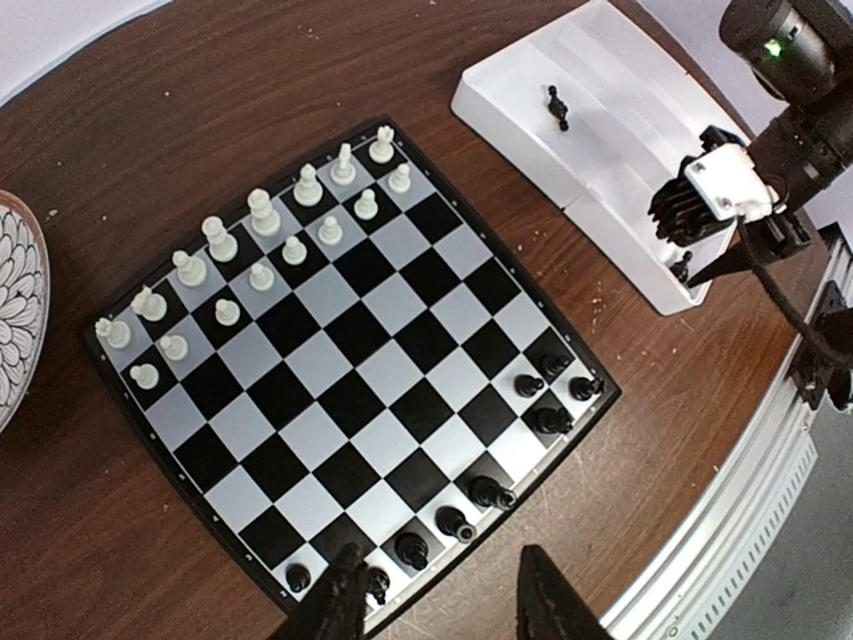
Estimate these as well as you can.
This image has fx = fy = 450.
* **the board located at column 321, row 423 lateral side relative to the gripper:** Left.
* **the black pawn located at column 451, row 523 vs the white chessmen located at column 223, row 243 gripper proximity:** The black pawn.
* **jaw tips to the board located at column 321, row 423 forward along the gripper's pointing direction:** 15.6 centimetres.
